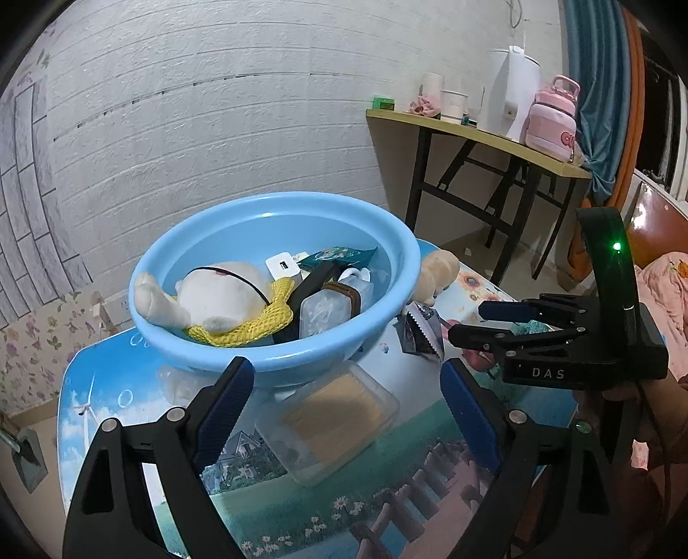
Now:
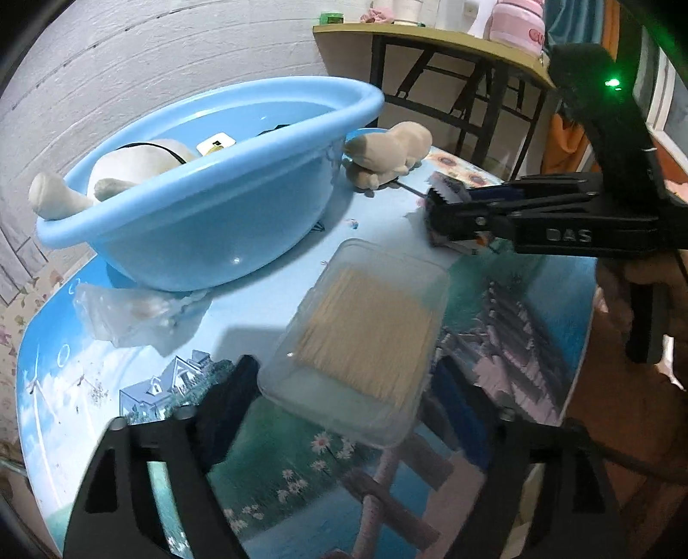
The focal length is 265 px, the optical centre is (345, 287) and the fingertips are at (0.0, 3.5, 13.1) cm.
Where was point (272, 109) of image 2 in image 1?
[329, 224]
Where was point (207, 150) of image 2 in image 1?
[276, 271]
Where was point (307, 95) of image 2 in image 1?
[359, 221]
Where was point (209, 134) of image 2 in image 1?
[276, 250]
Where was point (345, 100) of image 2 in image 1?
[392, 243]
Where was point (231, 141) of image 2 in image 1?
[297, 268]
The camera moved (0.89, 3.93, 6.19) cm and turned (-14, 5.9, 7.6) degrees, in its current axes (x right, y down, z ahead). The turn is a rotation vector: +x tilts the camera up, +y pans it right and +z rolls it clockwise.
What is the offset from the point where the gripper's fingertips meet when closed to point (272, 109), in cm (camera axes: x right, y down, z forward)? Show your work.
In image 1: (329, 224)
Lens distortion: too large to triangulate
Depth ≈ 21.4 cm
Right of the camera ≈ -7.3 cm
Down from the camera ≈ -18.0 cm
From the fingertips = (right, down, depth) - fingertips = (-7.3, -18.0, 21.4) - (0.0, 3.5, 13.1) = (-7.3, -21.5, 8.3) cm
Would the fingertips close on that exact spot? no
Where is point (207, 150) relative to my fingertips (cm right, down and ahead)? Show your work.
In image 1: (276, 271)
Lens distortion: too large to triangulate
Depth ≈ 15.5 cm
Right of the camera ≈ -10.1 cm
Down from the camera ≈ -10.1 cm
From the fingertips = (right, down, depth) - fingertips = (-10.1, -10.1, 15.5) - (0.0, 3.5, 13.1) = (-10.1, -13.6, 2.4) cm
Would the fingertips close on that exact spot? no
